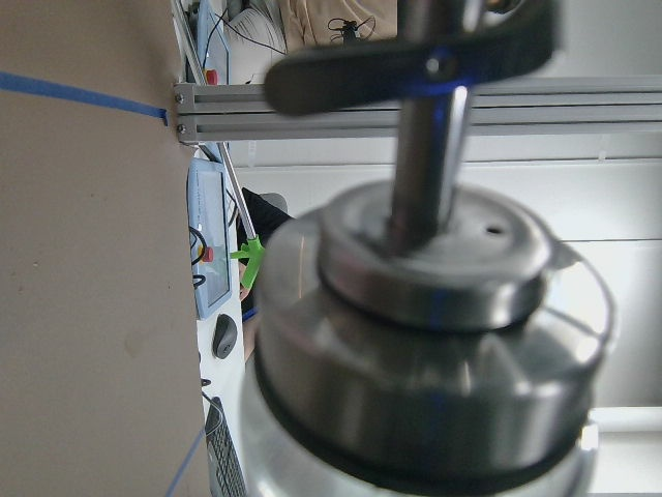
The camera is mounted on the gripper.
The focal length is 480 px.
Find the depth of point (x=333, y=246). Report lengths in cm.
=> 14.2 cm
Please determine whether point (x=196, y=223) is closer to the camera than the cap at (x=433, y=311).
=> no
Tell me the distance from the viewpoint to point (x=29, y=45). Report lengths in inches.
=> 11.7 in
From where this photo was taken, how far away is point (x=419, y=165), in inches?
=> 5.3 in
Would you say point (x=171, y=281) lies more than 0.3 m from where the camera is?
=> yes
